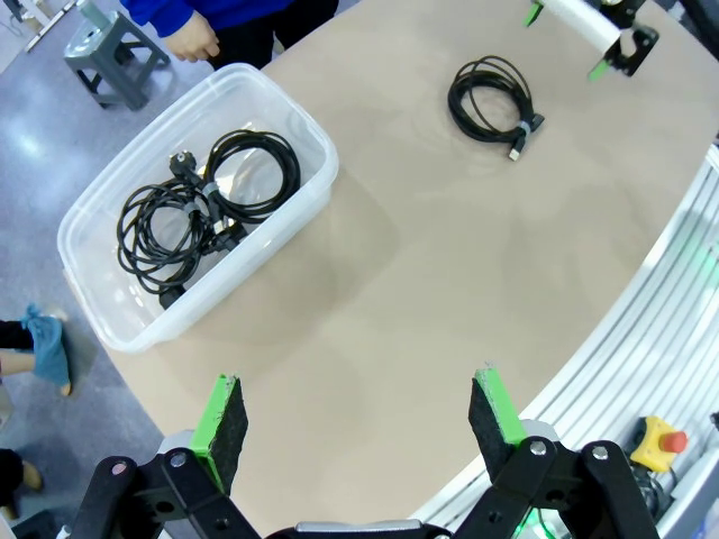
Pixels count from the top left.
Input: I need to know which is nearer the camera, the surface at (648, 93) or the surface at (209, 81). Answer in JSON.
Output: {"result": "surface at (209, 81)"}
Input: Which one is farther, camera-wise: the surface at (411, 366) or the surface at (55, 229)? Answer in JSON.
Output: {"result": "surface at (55, 229)"}
Input: Going by depth from the camera, is the surface at (43, 127) the nearer one relative to the surface at (155, 203)? Answer in JSON.
Output: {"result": false}
Input: Find the depth of the surface at (274, 503). Report lengths in inches. Answer in JSON.
Output: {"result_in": 17.7}
